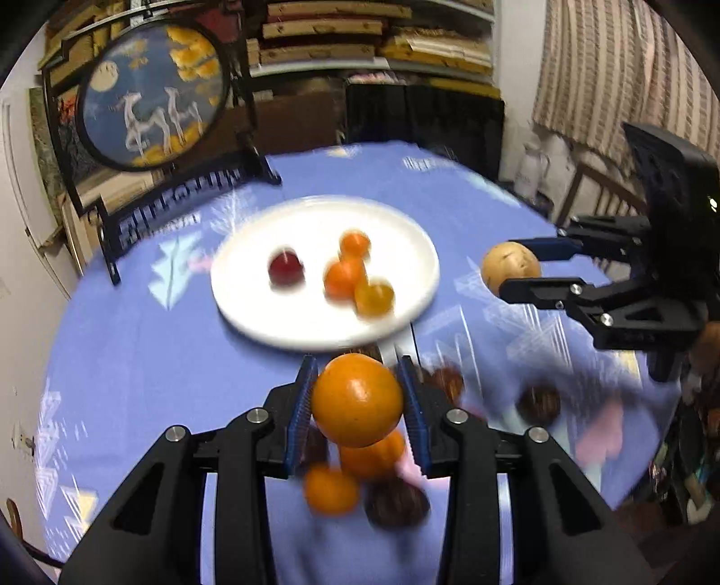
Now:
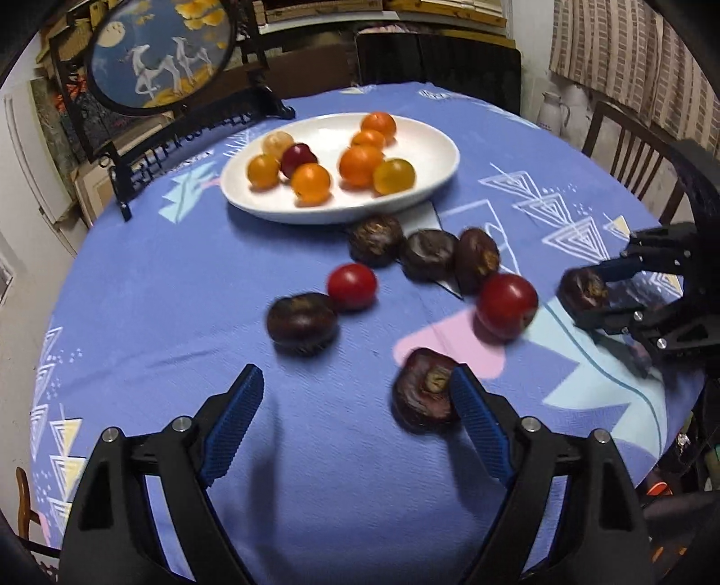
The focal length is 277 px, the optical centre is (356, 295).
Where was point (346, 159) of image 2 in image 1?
[331, 274]
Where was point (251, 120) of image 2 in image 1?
[238, 183]
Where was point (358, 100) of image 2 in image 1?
[343, 164]
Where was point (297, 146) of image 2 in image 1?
[285, 255]
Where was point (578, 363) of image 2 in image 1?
hidden
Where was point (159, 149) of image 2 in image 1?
[146, 208]
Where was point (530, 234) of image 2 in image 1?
[498, 349]
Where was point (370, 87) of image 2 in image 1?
[356, 149]
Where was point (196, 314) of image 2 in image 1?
[199, 420]
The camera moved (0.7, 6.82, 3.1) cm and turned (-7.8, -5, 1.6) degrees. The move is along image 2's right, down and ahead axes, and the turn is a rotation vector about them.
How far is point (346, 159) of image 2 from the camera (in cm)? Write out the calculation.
Same point in image 1: (331, 274)
Lens distortion: too large to triangulate
Depth by eye ≈ 23.0 cm
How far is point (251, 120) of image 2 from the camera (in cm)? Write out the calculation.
Same point in image 1: (238, 183)
Lens distortion: too large to triangulate
Depth by eye ≈ 48.0 cm
